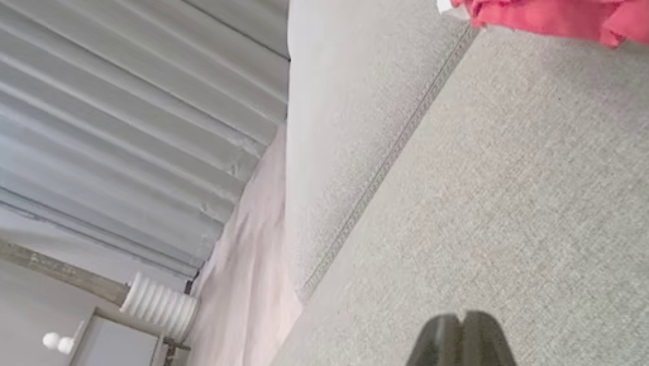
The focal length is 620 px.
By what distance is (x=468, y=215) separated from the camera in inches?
10.59

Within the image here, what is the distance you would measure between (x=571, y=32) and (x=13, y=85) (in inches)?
159.22

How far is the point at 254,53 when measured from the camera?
3783mm

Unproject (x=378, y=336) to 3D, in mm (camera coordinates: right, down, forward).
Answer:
(25, 73, 293)

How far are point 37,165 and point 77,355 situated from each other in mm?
1504

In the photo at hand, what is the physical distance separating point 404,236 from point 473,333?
0.776 feet

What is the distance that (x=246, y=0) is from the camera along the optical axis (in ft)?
12.090

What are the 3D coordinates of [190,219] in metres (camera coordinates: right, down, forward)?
(-0.817, 0.244, 4.153)

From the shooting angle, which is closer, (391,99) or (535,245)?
(535,245)

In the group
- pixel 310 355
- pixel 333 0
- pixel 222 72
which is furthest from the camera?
pixel 222 72

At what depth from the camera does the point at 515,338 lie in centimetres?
19.8

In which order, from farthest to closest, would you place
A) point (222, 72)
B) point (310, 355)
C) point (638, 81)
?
point (222, 72) > point (310, 355) > point (638, 81)

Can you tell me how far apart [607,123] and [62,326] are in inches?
140.08

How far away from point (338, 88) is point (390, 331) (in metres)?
0.502

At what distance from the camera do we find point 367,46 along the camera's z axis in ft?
2.352

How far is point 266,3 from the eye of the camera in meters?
3.687

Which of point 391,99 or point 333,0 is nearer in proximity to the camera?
point 391,99

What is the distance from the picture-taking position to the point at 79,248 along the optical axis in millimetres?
4011

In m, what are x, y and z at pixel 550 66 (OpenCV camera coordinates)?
(0.098, -0.052, 0.270)

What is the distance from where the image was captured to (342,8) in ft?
3.269

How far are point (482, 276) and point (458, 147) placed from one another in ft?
0.335

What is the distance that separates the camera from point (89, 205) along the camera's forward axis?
4.095 metres

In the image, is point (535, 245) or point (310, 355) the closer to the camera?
point (535, 245)
